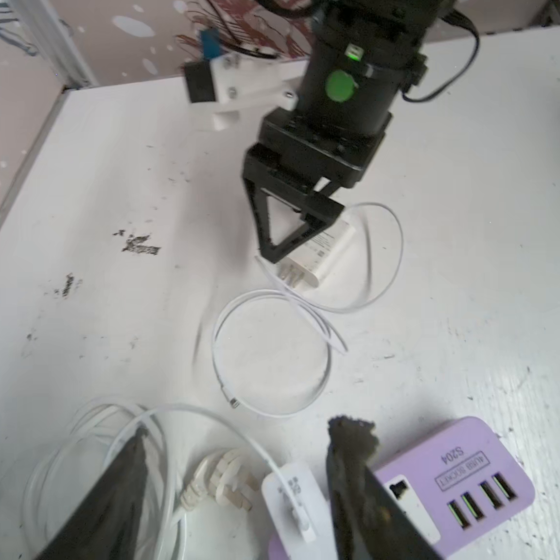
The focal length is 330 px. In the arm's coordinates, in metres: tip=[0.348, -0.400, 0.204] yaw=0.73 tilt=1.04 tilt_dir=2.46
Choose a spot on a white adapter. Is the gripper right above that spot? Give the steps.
White adapter: pixel (299, 489)
Spot straight below the gripper: (278, 464)
Error right in the image ≈ 0.010 m
Error up in the image ≈ -0.011 m
Image right, in the arm's axes = (cos(yaw), sin(yaw)) = (cos(0.73), sin(0.73)) = (0.745, 0.667)
Image up, in the arm's axes = (-sin(yaw), cos(yaw)) = (-0.667, 0.745)
Move = error right * image right + error up * image up = 0.010 * (0.745, 0.667) + (-0.011) * (-0.667, 0.745) = (0.015, -0.002) m
Goal = tip + move = (0.348, -0.400) + (0.015, -0.002) = (0.363, -0.402) m
Length of the move = sqrt(0.015^2 + (-0.002)^2) = 0.015 m
Lined up (within 0.02 m)? 0.015 < 0.02, so yes
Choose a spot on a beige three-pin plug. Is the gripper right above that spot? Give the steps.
Beige three-pin plug: pixel (223, 476)
Spot straight below the gripper: (278, 464)
Error right in the image ≈ -0.045 m
Error up in the image ≈ -0.005 m
Image right, in the arm's axes = (cos(yaw), sin(yaw)) = (cos(0.73), sin(0.73)) = (0.745, 0.667)
Image up, in the arm's axes = (-sin(yaw), cos(yaw)) = (-0.667, 0.745)
Move = error right * image right + error up * image up = -0.045 * (0.745, 0.667) + (-0.005) * (-0.667, 0.745) = (-0.030, -0.034) m
Goal = tip + move = (0.348, -0.400) + (-0.030, -0.034) = (0.318, -0.434) m
Length of the move = sqrt((-0.030)^2 + (-0.034)^2) = 0.045 m
Lined up (within 0.02 m)? 0.045 >= 0.02, so no
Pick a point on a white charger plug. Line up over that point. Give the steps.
White charger plug: pixel (319, 254)
Spot straight below the gripper: (278, 464)
Error right in the image ≈ 0.042 m
Error up in the image ≈ 0.155 m
Image right, in the arm's axes = (cos(yaw), sin(yaw)) = (cos(0.73), sin(0.73)) = (0.745, 0.667)
Image up, in the arm's axes = (-sin(yaw), cos(yaw)) = (-0.667, 0.745)
Move = error right * image right + error up * image up = 0.042 * (0.745, 0.667) + 0.155 * (-0.667, 0.745) = (-0.072, 0.143) m
Goal = tip + move = (0.348, -0.400) + (-0.072, 0.143) = (0.276, -0.257) m
Length of the move = sqrt((-0.072)^2 + 0.143^2) = 0.160 m
Lined up before moving (within 0.02 m)? 0.160 >= 0.02, so no
